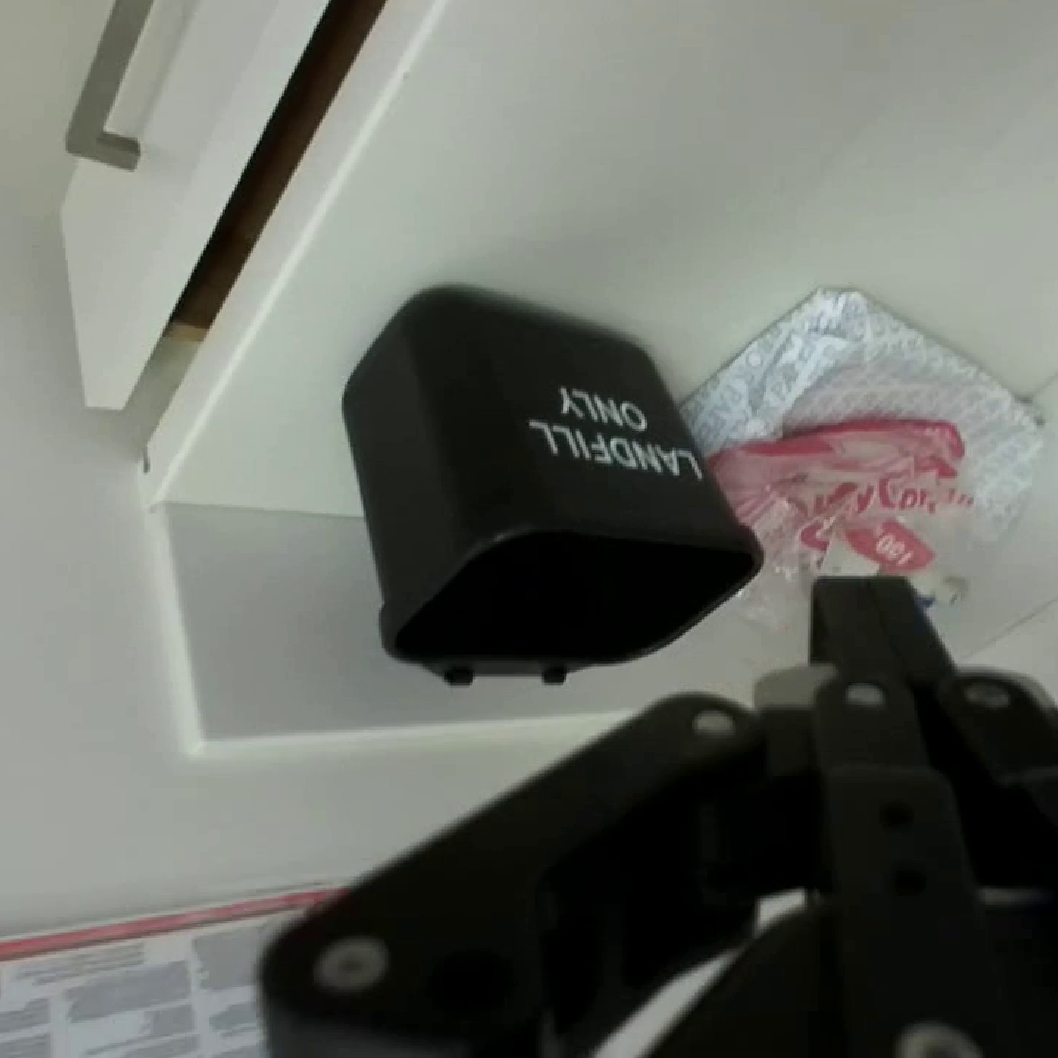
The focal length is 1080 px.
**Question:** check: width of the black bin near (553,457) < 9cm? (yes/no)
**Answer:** No

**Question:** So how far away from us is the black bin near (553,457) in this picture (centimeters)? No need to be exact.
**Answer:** 49cm

